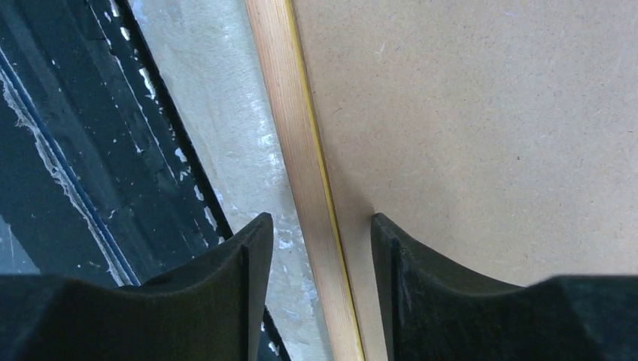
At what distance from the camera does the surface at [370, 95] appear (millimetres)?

It's roughly 136 millimetres from the lens.

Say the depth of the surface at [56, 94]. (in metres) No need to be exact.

The camera is 0.15 metres from the surface at [56, 94].

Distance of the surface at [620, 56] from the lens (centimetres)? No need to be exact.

The camera is 12 centimetres from the surface at [620, 56].

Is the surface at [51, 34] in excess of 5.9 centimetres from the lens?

Yes.

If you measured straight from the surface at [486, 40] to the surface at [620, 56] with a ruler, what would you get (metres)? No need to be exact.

~0.05 metres

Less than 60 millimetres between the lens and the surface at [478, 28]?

No.

